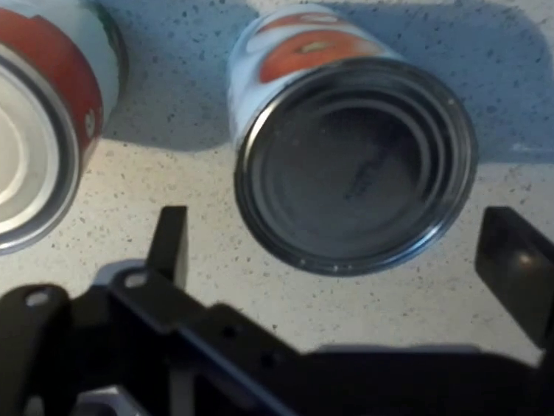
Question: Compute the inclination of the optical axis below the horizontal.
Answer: 59°

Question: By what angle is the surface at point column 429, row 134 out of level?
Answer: 1°

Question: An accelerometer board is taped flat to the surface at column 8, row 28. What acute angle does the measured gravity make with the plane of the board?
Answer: 2°

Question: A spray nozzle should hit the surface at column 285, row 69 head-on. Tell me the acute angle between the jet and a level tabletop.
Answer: 1°

